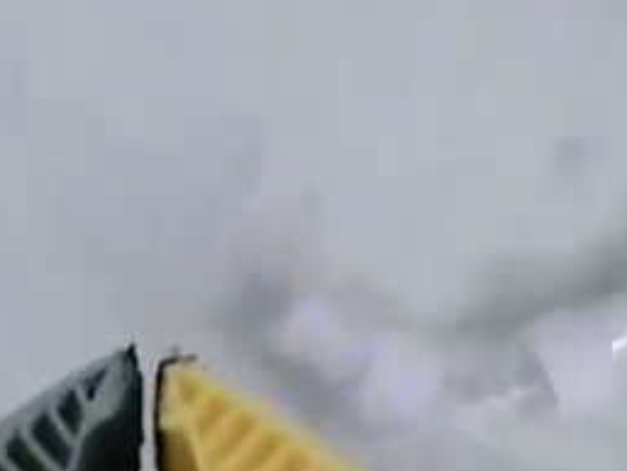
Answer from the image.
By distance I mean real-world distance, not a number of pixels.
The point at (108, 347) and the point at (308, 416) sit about 5.3 cm from each other.
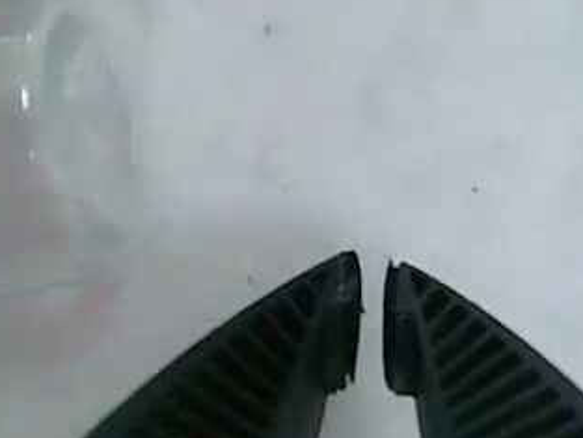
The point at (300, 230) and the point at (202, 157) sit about 2.4 cm from each other.
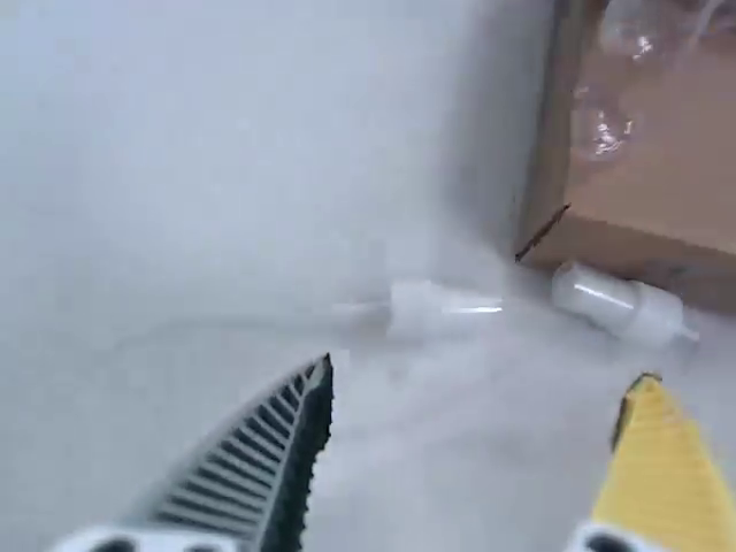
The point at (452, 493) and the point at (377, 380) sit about 4.7 cm from each other.
